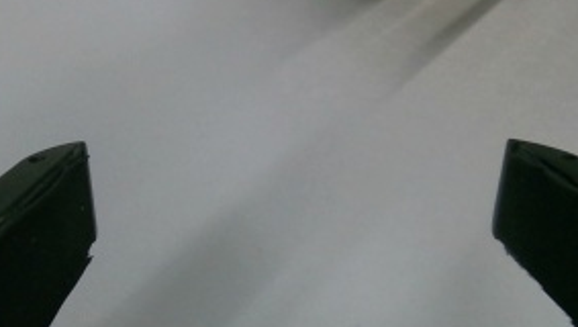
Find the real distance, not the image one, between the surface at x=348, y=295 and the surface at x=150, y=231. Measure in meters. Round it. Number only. 0.07
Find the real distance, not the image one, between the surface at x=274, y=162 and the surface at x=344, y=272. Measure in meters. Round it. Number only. 0.05
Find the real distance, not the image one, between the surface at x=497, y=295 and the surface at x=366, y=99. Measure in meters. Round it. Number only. 0.09
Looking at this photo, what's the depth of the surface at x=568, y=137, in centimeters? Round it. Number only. 20
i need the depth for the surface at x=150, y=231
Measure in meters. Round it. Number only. 0.15
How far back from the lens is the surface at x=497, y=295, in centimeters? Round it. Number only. 16
